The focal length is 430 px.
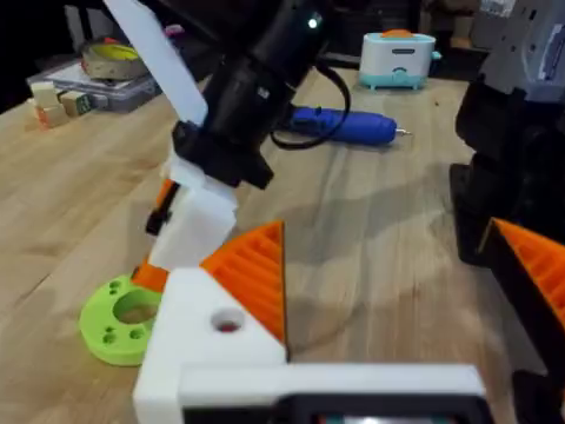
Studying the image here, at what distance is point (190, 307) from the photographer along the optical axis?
129mm

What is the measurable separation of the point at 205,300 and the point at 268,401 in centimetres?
4.1

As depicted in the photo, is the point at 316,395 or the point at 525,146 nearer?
the point at 316,395

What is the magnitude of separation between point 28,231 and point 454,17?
2.370 metres

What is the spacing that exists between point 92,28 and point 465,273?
3352 millimetres

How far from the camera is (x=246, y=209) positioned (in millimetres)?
498

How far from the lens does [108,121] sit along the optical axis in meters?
0.682

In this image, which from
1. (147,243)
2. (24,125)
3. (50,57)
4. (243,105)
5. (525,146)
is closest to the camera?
(243,105)

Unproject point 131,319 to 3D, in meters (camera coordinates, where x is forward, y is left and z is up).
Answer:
(0.356, 0.126, -0.090)

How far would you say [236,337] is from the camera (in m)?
0.119

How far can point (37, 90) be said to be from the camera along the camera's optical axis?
62.9cm

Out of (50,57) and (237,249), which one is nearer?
(237,249)

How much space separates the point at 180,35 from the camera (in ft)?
2.835

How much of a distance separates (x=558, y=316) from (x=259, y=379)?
0.378 ft

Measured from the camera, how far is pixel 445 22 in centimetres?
226.9

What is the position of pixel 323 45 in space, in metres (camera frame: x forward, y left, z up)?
(0.291, -0.028, 0.113)

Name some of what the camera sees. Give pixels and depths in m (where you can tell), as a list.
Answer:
- screwdriver (341, 124)
- small toy toaster (399, 59): 0.812 m

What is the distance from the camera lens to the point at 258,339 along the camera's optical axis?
119 mm
